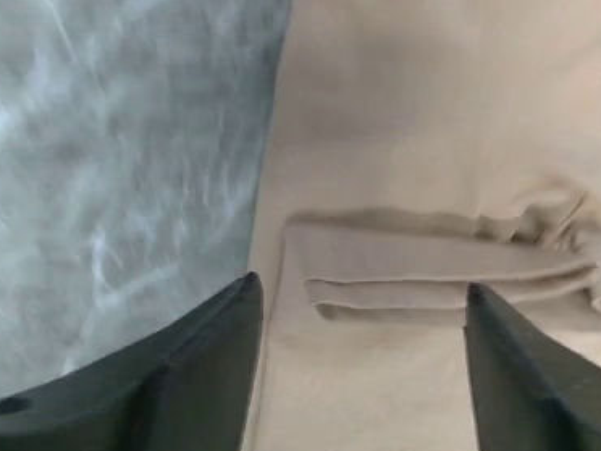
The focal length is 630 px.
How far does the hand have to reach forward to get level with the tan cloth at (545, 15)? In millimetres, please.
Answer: ~129 mm
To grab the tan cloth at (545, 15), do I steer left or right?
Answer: right
